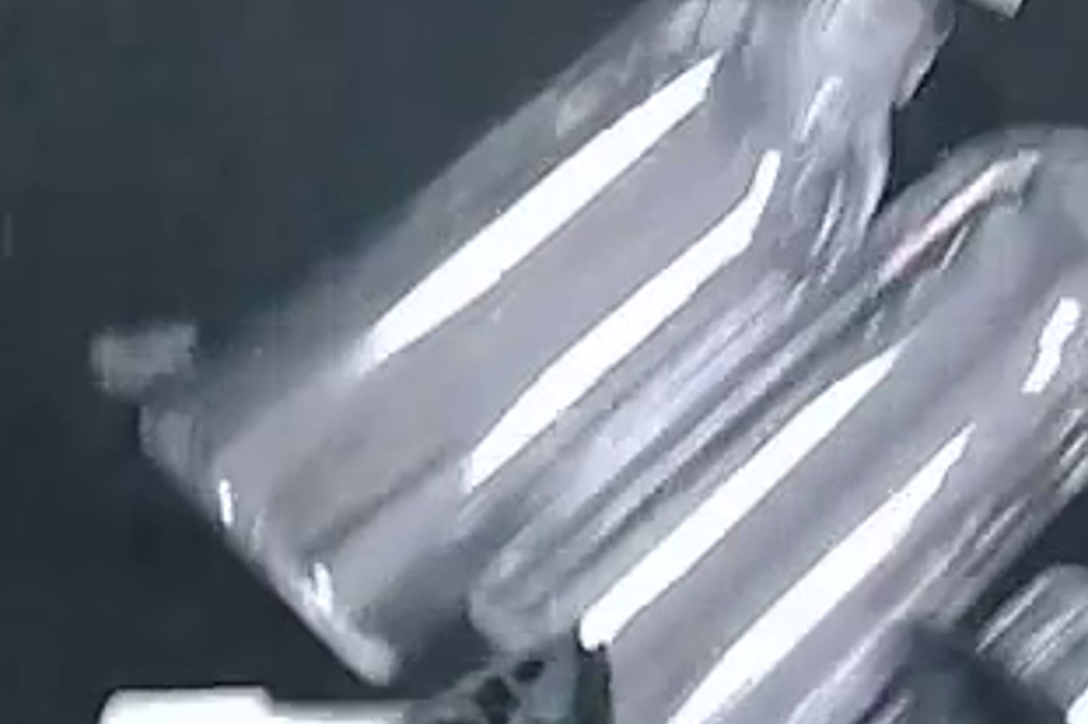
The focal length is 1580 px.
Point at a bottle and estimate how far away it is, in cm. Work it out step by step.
Location: (1016, 316)
Opposite edges: (801, 327), (1027, 541)
Size in the image = √((1027 - 801)² + (541 - 327)²) = 311 px
Real size ≈ 3.6 cm
Depth = focal length · real size / size in the image = 1580 · 3.6 / 311 = 18.3 cm
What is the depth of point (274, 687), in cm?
20.3
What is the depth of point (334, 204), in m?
0.221
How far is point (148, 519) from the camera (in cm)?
20.8
